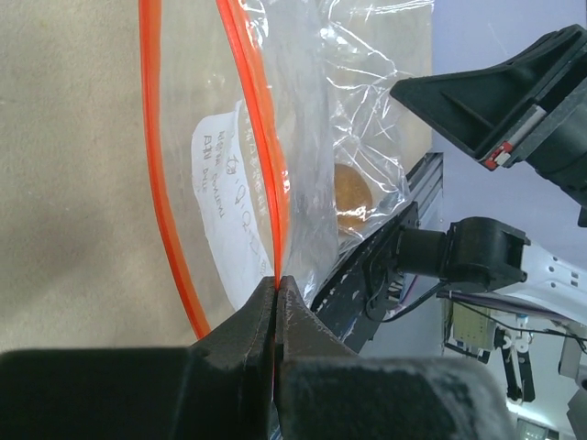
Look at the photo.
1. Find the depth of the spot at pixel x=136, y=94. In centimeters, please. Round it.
17 centimeters
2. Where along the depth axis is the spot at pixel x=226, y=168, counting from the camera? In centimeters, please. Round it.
21 centimeters
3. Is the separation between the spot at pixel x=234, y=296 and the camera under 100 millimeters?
No
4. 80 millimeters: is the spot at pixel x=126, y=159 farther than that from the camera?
Yes
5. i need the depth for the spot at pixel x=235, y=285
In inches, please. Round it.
9 inches
